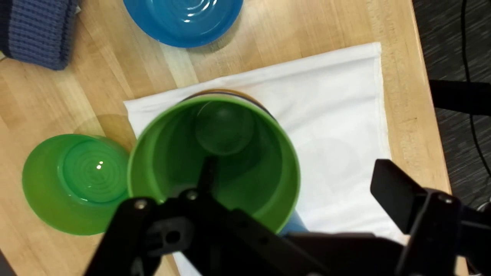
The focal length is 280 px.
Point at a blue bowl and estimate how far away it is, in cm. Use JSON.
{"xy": [186, 23], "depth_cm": 32.1}
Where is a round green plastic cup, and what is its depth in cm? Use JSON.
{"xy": [74, 171], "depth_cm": 35.5}
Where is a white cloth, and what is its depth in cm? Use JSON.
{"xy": [319, 91], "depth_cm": 34.0}
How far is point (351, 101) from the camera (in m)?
0.34
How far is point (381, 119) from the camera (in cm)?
35.0
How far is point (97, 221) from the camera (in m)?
0.34
